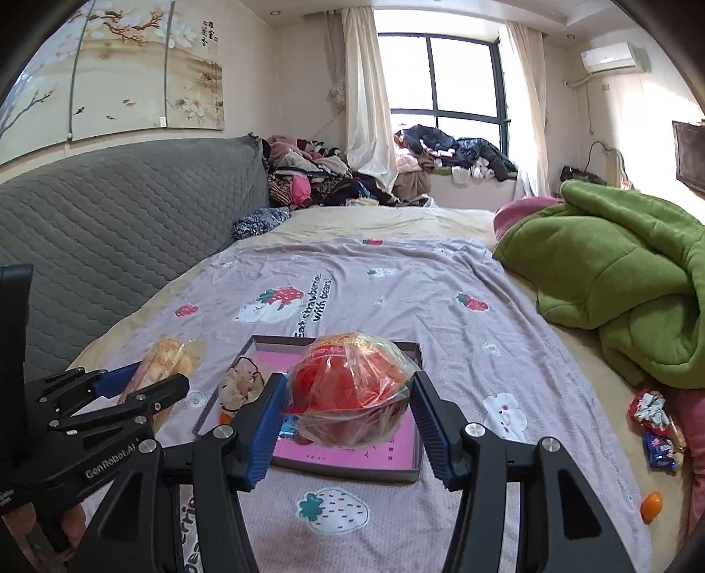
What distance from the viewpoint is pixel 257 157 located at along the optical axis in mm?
1522

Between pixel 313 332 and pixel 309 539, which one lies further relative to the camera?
pixel 313 332

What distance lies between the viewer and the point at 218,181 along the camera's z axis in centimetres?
115.4

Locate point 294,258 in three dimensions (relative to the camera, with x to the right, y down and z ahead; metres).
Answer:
(-0.180, -0.160, 0.853)

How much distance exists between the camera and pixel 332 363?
0.349 feet

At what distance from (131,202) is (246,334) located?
27.98 inches

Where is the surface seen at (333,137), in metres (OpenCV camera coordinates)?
(-0.159, -1.659, 2.245)

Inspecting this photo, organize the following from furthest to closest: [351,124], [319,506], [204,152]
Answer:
[351,124] > [204,152] > [319,506]

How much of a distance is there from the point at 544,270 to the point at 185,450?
736 mm

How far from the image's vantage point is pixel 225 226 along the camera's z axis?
1.212 m

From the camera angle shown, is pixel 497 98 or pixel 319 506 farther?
pixel 497 98

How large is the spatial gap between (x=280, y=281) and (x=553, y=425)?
69.0 centimetres

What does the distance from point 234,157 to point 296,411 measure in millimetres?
1645

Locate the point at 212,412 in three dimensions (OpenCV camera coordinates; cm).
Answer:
(-20.4, 15.5, 34.5)

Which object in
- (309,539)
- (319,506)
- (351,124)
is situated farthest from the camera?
(351,124)

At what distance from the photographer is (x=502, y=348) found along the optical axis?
428mm

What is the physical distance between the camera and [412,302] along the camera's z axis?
581mm

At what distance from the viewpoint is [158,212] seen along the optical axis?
79.6 centimetres

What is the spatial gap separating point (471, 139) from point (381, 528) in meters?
3.250

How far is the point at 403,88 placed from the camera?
242.9 cm

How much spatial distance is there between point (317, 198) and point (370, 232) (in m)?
0.877

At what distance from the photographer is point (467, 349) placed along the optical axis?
440mm
